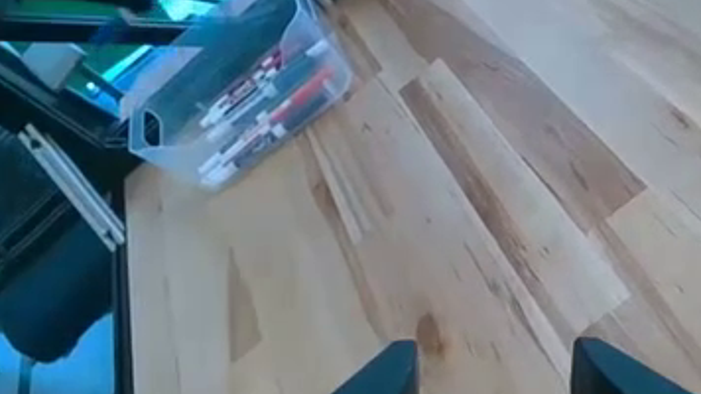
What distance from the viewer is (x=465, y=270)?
1.271ft

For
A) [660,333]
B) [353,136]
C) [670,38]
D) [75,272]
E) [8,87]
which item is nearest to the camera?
[660,333]

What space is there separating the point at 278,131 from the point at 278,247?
12.3cm

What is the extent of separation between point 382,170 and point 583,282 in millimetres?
200

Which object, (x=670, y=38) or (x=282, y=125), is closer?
(x=670, y=38)

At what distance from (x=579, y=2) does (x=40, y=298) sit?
1.199 metres

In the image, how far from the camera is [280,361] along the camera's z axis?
1.467 ft

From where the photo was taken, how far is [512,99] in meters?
0.443

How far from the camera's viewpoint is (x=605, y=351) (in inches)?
3.54

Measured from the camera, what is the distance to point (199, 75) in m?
0.718

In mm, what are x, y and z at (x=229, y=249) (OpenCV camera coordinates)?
(-101, 46, 563)

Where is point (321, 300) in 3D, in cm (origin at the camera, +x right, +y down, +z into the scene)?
(-1.9, 7.4, 45.5)

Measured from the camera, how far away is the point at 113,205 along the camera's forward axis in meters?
0.748

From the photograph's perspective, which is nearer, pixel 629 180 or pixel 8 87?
pixel 629 180

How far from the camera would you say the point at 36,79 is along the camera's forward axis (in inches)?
28.33

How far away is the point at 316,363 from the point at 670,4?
33.0cm

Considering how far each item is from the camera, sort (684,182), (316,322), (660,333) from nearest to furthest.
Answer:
(660,333), (684,182), (316,322)

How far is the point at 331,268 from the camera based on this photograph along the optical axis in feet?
1.527

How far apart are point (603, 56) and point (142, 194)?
503 millimetres

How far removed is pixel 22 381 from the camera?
8.496 ft

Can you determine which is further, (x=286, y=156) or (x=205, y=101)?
(x=205, y=101)

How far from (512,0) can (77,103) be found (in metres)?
0.492

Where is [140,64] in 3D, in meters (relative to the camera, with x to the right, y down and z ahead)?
(-0.211, -0.134, 0.703)
